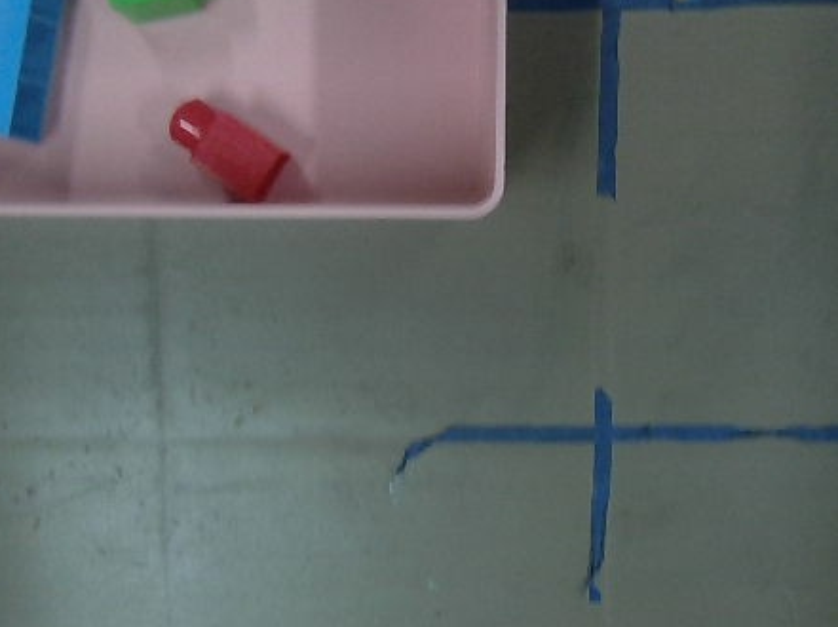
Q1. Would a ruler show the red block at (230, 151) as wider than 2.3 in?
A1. Nope

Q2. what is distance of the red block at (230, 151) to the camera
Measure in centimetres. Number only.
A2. 45.2

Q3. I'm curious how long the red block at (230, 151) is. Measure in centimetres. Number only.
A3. 5.8

